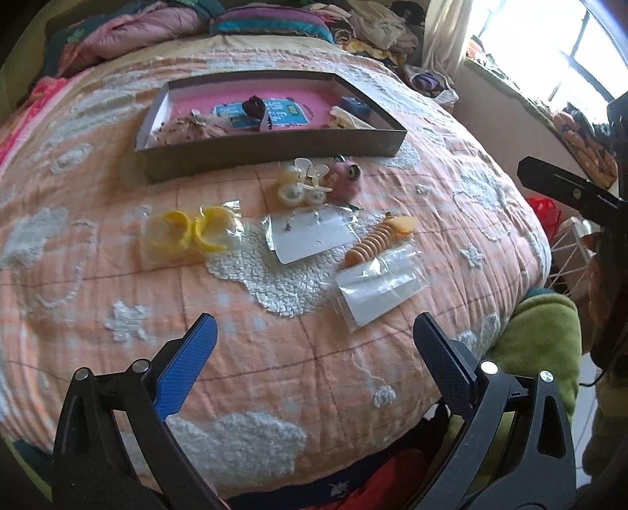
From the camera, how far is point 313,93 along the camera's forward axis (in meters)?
0.356

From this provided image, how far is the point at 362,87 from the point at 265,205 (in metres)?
0.453

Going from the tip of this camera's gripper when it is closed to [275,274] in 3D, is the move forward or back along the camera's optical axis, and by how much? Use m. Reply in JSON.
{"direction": "forward", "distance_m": 0.041}

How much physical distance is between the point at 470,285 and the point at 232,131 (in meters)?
0.307

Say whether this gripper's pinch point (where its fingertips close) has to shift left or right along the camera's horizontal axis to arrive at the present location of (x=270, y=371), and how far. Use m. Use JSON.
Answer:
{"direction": "left", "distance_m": 0.027}

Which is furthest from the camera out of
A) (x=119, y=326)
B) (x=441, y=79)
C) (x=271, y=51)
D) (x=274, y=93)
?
(x=441, y=79)

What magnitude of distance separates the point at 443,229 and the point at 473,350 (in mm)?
134

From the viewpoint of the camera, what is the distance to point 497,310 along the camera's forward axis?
210 mm

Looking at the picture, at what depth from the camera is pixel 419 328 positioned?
99 mm

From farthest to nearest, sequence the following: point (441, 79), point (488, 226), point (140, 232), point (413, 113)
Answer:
point (441, 79) > point (413, 113) > point (488, 226) > point (140, 232)

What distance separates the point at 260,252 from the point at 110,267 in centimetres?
12.5

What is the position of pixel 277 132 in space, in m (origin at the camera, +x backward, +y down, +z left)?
(-0.202, -0.108, 0.033)

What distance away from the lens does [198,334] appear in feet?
0.284

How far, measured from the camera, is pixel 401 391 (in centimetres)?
15.4

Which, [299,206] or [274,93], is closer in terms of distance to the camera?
[299,206]

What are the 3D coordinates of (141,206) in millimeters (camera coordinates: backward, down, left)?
(-172, -39, 152)

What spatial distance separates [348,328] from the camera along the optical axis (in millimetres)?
161

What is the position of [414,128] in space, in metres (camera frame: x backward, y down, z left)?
(-0.358, -0.212, -0.176)

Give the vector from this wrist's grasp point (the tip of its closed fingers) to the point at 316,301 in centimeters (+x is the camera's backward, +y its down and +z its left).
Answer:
(-3.8, 0.1, -0.3)

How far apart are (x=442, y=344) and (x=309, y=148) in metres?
0.216

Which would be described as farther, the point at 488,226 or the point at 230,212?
the point at 488,226

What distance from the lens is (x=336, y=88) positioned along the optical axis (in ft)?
1.202

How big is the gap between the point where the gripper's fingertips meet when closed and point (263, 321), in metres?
0.041

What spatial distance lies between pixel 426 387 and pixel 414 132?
372 mm

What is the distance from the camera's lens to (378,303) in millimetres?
166

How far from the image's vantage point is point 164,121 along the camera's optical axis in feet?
0.810

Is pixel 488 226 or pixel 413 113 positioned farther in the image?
pixel 413 113
